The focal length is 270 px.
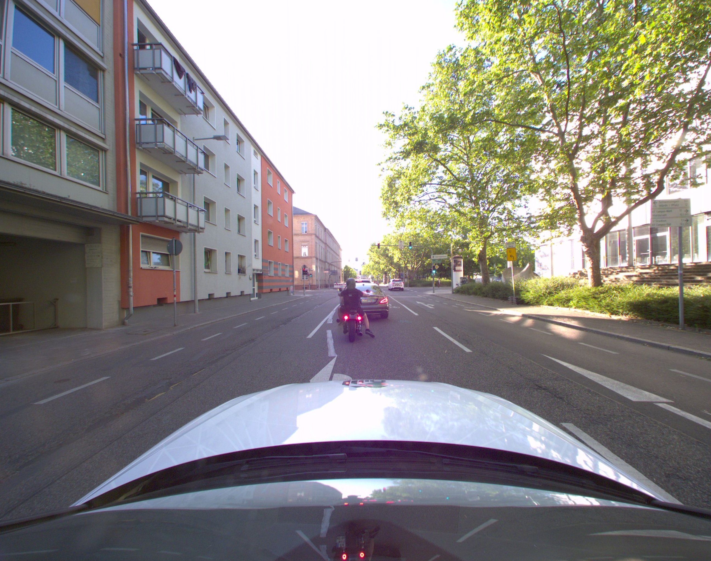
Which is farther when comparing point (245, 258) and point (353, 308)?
point (245, 258)

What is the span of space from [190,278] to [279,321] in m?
5.85

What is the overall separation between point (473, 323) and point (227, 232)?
14998 mm

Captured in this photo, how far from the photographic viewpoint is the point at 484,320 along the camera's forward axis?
389 inches

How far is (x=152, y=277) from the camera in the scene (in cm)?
1068

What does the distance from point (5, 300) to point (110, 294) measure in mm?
2857

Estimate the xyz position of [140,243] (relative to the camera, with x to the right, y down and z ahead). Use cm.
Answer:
(-841, -135, 1017)

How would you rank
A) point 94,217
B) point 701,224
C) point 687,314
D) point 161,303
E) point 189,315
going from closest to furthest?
1. point 687,314
2. point 94,217
3. point 161,303
4. point 189,315
5. point 701,224

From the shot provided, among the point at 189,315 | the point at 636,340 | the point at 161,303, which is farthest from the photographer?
the point at 189,315

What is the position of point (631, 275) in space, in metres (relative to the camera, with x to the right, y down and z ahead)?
(16.57, -0.22, 16.28)

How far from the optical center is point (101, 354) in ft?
20.7

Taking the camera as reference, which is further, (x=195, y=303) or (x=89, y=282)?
(x=195, y=303)

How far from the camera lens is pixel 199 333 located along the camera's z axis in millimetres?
8615

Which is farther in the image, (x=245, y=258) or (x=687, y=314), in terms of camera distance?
(x=245, y=258)

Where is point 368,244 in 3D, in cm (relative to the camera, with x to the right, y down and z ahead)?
(231, -963, 7553)

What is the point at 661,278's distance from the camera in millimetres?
14322

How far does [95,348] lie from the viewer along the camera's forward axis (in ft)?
21.9

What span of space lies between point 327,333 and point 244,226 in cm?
1451

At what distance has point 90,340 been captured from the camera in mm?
7432

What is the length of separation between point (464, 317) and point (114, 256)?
514 inches

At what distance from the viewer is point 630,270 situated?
55.9ft

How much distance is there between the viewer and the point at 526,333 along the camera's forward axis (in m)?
7.49

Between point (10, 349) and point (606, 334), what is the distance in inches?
603
